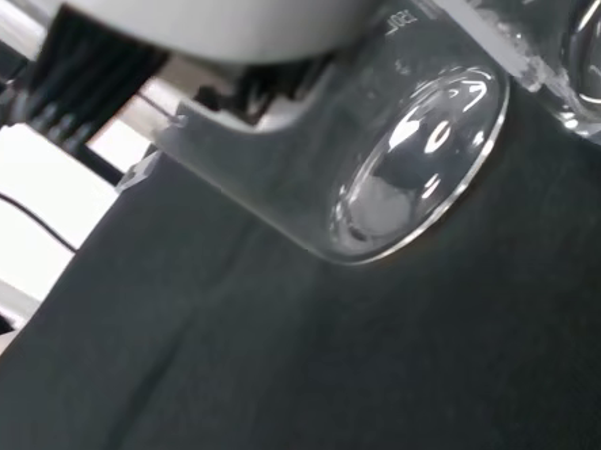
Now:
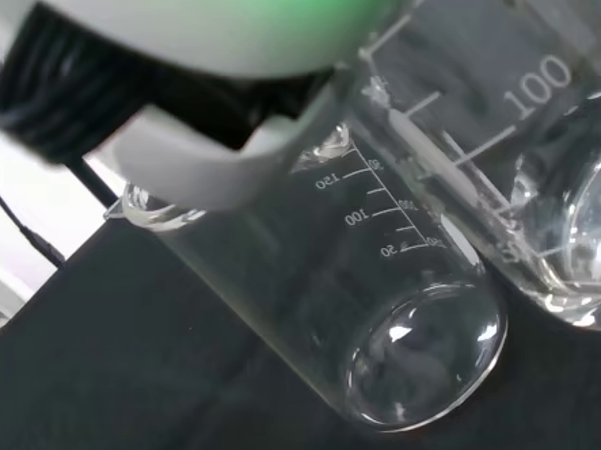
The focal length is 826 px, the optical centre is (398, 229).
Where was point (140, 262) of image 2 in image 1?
[145, 212]
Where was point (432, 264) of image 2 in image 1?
[409, 53]
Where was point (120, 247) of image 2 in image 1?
[130, 208]
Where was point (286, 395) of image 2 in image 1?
[274, 267]
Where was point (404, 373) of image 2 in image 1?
[396, 188]
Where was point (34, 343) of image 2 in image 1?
[53, 323]
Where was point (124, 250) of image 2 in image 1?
[133, 209]
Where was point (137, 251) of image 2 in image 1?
[144, 204]
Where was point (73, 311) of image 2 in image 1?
[88, 280]
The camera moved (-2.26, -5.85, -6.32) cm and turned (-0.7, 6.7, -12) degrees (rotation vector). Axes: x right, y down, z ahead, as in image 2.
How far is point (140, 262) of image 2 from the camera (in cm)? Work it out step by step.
In image 1: (145, 212)
Lens distortion: small
Corrected for the turn = (145, 212) rotated by (0.7, -6.7, 12) degrees = (46, 136)
Shift in y = 136 - 262 = -126 px
Pixels from centre = 136 - 229 = -93 px
Depth = (focal length × move down - pixels from centre × move ahead) / shift = (826 × (-5.85) - (-93) × (-6.32)) / (-126) = (-4832.1 - 587.76) / (-126) = -5419.86 / (-126) = 43.0 cm
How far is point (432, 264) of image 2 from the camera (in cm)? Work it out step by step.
In image 1: (409, 53)
Lens distortion: small
Corrected for the turn = (409, 53) rotated by (0.7, -6.7, 12) degrees = (350, 38)
Shift in y = 38 - 264 = -226 px
Pixels from centre = 38 - 229 = -191 px
Depth = (focal length × move down - pixels from centre × move ahead) / shift = (826 × (-5.85) - (-191) × (-6.32)) / (-226) = (-4832.1 - 1207.12) / (-226) = -6039.22 / (-226) = 26.7 cm
